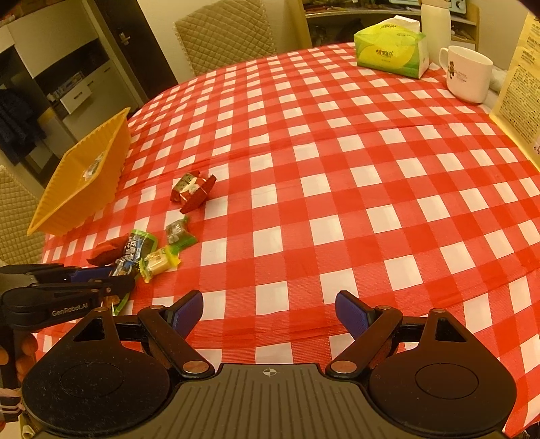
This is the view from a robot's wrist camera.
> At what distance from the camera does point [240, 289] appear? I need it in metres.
0.219 m.
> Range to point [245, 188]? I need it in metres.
0.285 m.
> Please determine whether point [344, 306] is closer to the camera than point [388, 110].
Yes.
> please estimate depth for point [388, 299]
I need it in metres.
0.178 m.
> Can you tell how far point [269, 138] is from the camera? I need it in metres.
0.328 m.
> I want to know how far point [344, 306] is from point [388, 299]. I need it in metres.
0.085 m.
